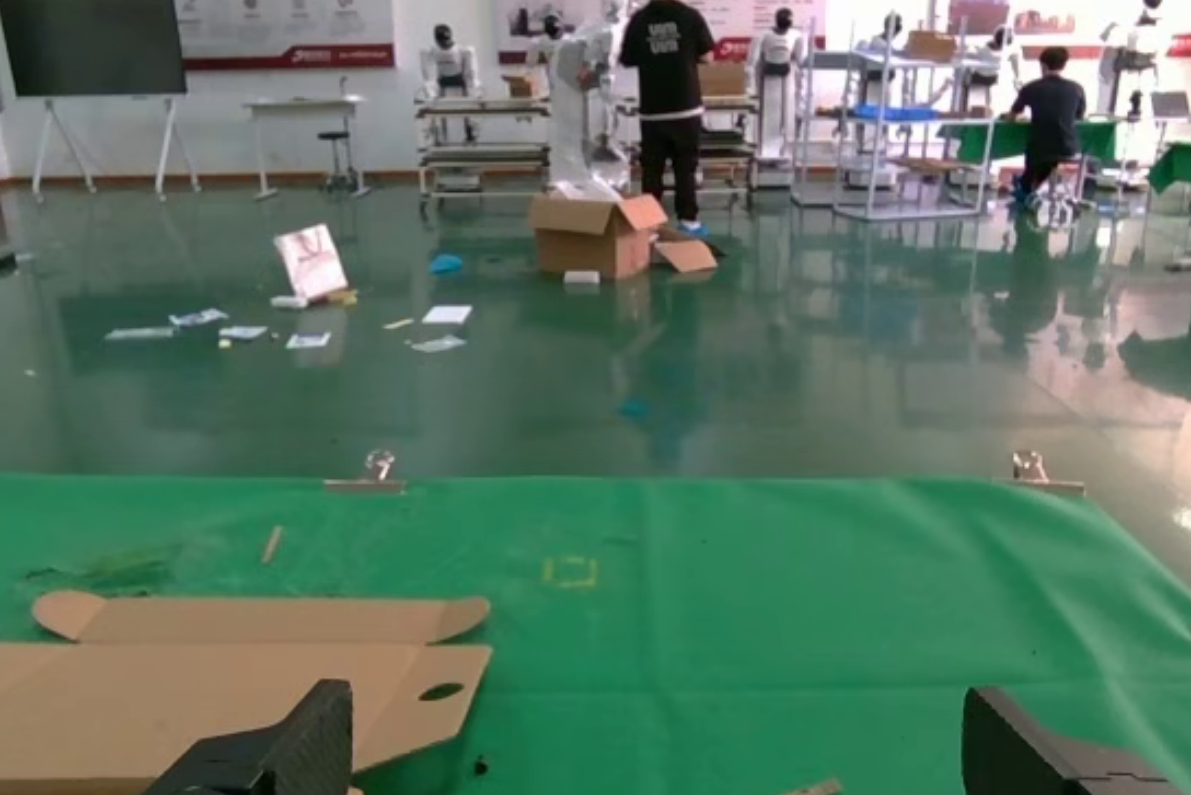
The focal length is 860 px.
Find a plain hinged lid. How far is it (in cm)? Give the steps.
Location: (73, 616)
Edge pixels: (33, 615), (478, 625)
Apparent size = √((478 - 33)² + (625 - 615)²) = 445 px
Actual size ≈ 29.7 cm
Depth = focal length × actual size / apparent size = 860 × 29.7 / 445 = 57.4 cm
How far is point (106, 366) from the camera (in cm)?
354.6
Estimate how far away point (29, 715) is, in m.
0.449
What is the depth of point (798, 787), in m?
0.440
